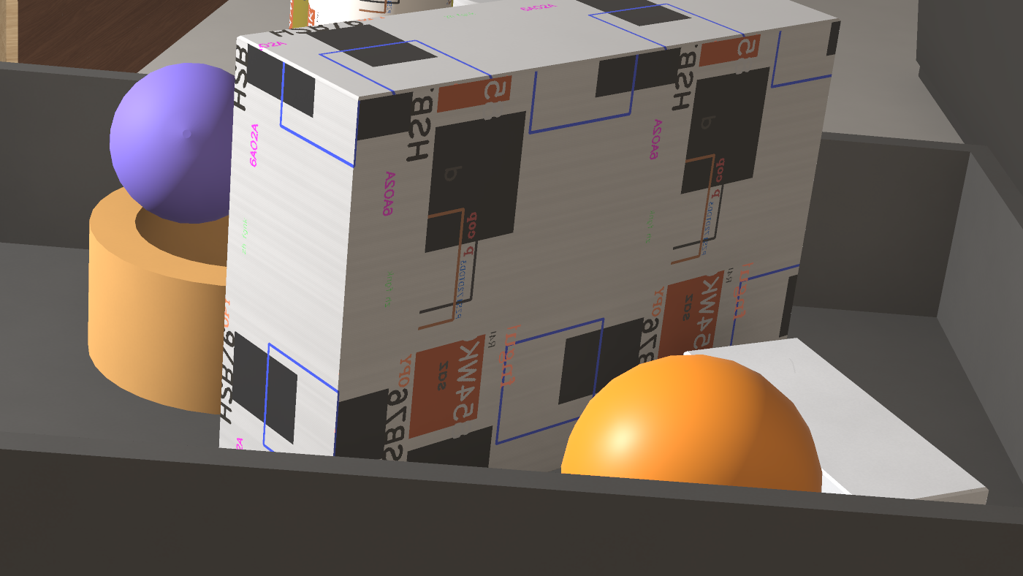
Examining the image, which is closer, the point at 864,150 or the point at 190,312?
the point at 190,312

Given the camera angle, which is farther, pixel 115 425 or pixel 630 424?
pixel 115 425

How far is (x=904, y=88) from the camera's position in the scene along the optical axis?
1106 mm

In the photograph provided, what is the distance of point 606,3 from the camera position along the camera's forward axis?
2.164ft

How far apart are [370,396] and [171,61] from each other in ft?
1.55

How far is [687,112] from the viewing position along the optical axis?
2.092 ft

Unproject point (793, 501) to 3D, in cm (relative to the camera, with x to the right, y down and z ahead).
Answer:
(7.3, 5.5, 51.2)

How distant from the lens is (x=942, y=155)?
78.2 cm

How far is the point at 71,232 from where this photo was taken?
30.98 inches

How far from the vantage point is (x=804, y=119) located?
67.8cm

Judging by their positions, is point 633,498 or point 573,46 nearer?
point 633,498

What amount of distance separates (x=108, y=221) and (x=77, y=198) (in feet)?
0.30

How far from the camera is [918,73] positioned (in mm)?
1122

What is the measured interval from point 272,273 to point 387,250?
44mm

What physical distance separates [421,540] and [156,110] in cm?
23.2

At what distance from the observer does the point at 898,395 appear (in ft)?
2.43

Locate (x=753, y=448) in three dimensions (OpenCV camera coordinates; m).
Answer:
(0.067, 0.045, 0.552)
